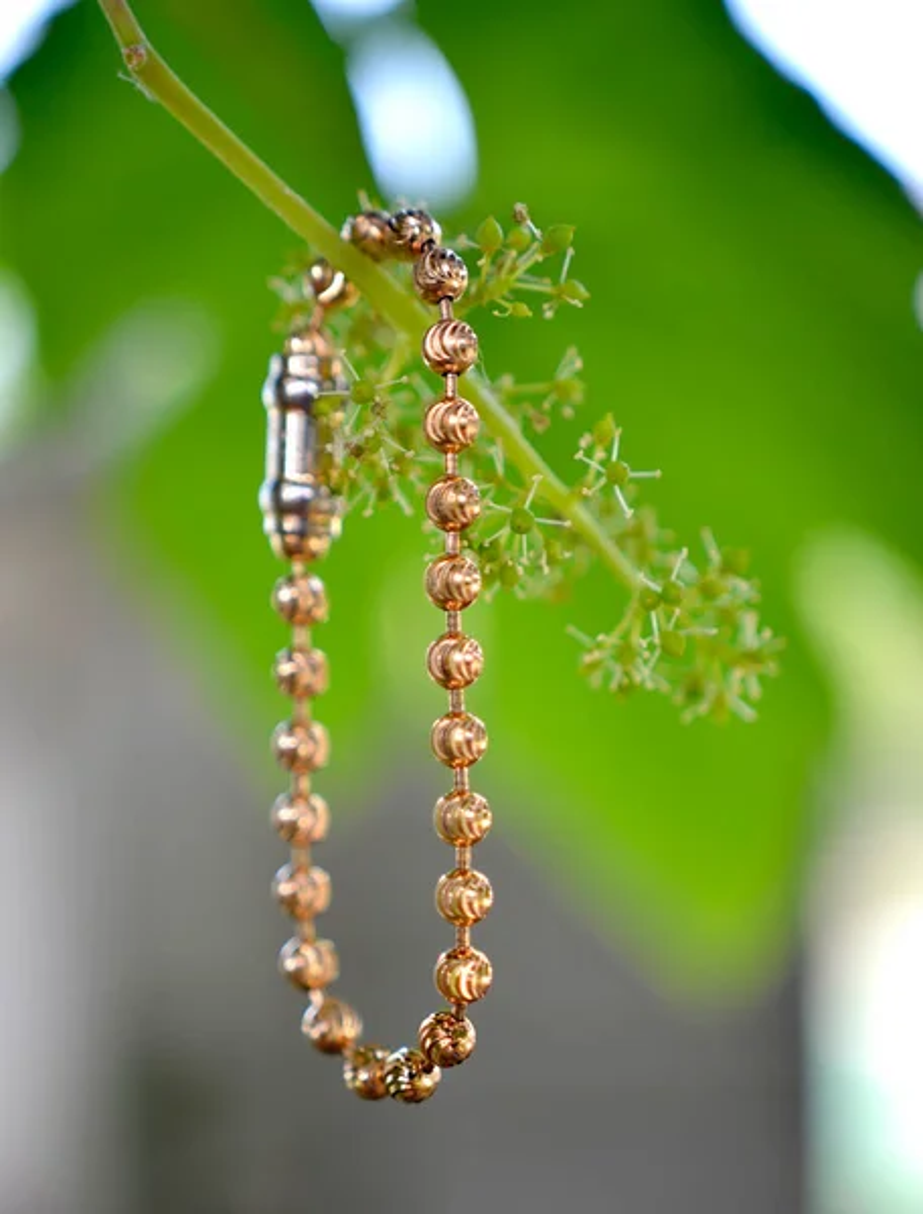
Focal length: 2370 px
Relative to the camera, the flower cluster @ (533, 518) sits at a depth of nineteen centimetres.
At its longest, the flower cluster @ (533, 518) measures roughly five centimetres.
